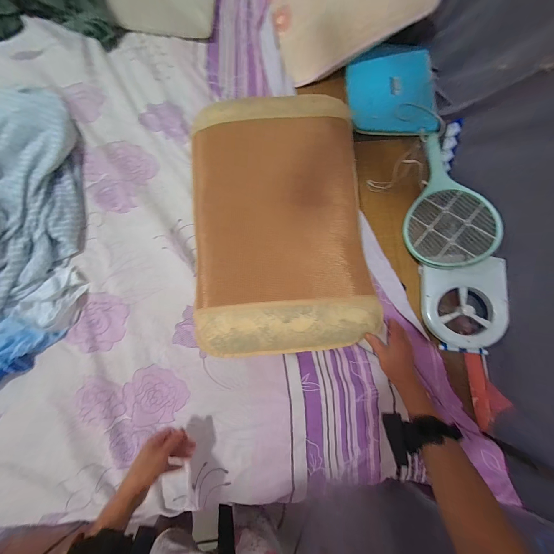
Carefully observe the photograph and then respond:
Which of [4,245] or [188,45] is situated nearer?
[4,245]

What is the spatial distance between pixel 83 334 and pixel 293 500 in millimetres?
603

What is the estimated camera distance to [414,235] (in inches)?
24.99

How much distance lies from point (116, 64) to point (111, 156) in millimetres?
300

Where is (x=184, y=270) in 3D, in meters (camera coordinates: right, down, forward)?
(-0.227, -0.016, 0.577)

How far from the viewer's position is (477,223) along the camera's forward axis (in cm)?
58.0

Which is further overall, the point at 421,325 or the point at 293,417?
the point at 421,325

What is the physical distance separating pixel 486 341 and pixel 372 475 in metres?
0.411

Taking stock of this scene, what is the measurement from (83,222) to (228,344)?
0.464m

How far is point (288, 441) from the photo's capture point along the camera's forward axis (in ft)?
1.767

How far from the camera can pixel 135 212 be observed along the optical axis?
0.584 meters

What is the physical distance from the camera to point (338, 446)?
0.548 metres

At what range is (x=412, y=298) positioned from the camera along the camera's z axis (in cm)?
63.2

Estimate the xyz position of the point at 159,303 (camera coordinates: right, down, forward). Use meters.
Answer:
(-0.284, 0.064, 0.565)

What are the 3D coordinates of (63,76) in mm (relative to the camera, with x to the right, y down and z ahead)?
(-570, -536, 627)

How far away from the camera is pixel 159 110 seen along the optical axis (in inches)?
25.39

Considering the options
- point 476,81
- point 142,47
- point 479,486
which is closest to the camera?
point 479,486

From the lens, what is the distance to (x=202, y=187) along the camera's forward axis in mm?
579

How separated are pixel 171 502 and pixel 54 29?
122.9 centimetres

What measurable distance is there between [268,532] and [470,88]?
3.922ft

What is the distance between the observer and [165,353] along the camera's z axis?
0.555m

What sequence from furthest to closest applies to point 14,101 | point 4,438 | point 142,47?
point 142,47
point 14,101
point 4,438
